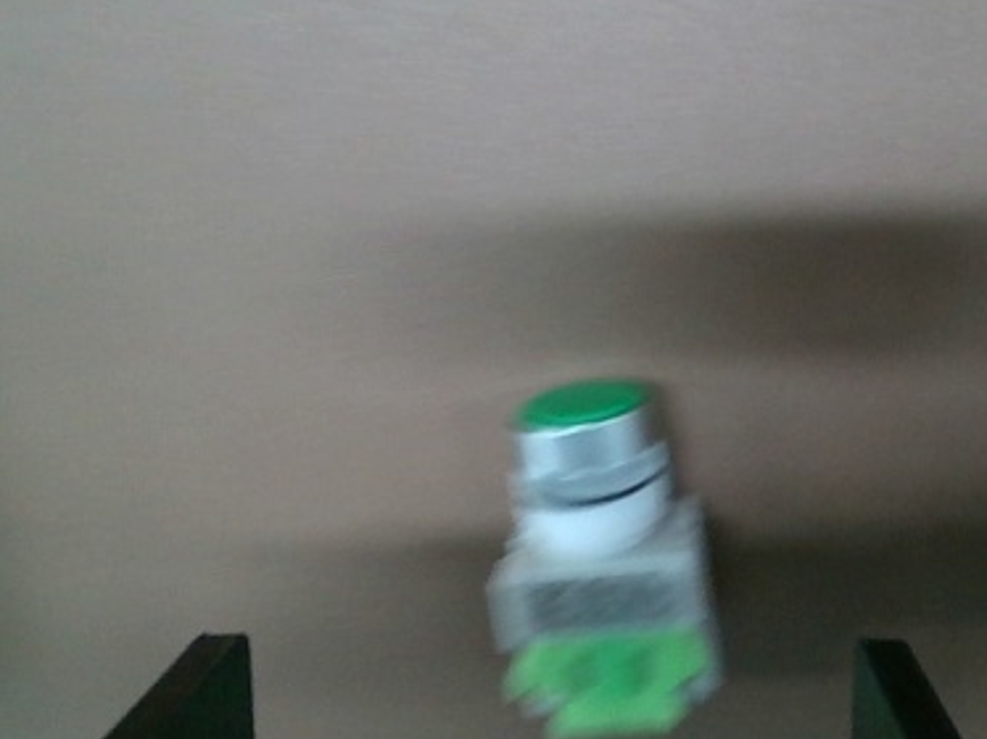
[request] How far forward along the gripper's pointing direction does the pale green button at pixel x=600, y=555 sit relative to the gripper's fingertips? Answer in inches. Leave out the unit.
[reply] 1.2
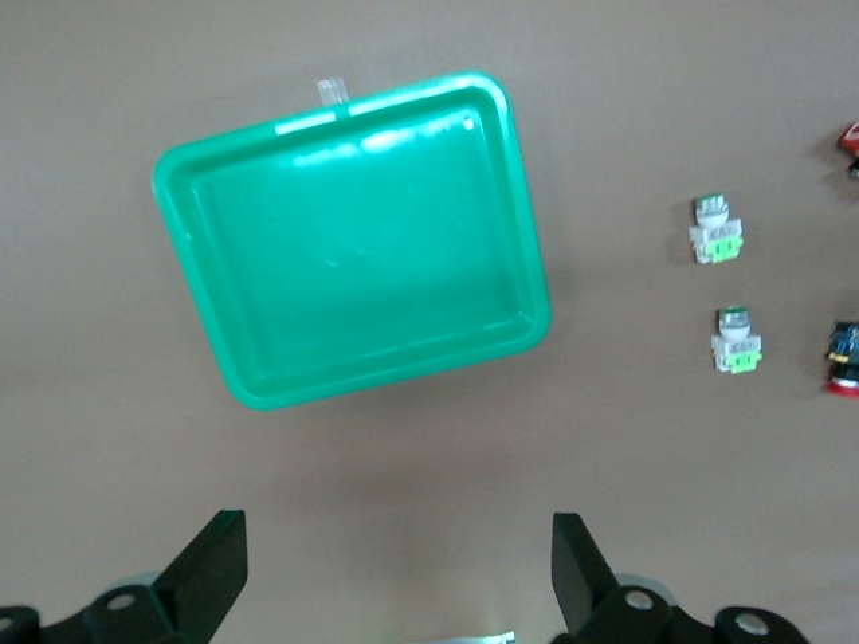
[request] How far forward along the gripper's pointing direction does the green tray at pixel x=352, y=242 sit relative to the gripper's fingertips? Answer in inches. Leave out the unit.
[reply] 14.2
